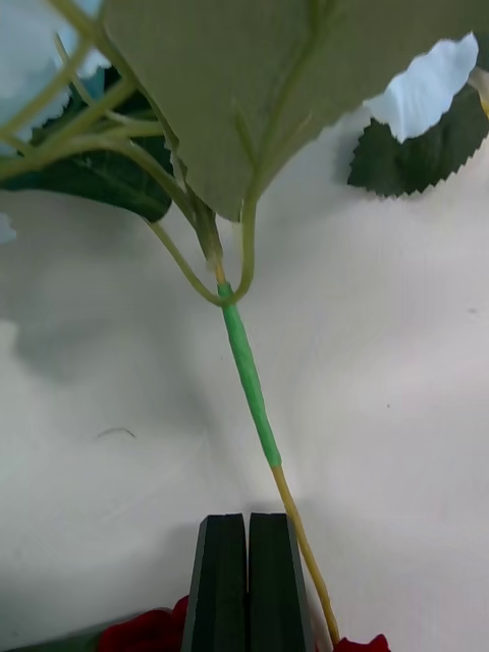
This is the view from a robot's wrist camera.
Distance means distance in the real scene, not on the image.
Input: Tell me how far it is between the spot at <413, 354> and the spot at <338, 375>.
Output: 24 millimeters.
Input: Looking at this photo, what's the depth of the spot at <149, 243>?
1: 218 millimeters
2: 403 millimeters
3: 117 millimeters
Output: 3
Input: What's the camera's distance to the spot at <428, 437>?
1: 118 millimeters
2: 205 millimeters
Output: 1
Input: Depth reading at the spot at <413, 354>?
1: 119 millimeters
2: 85 millimeters
Output: 1
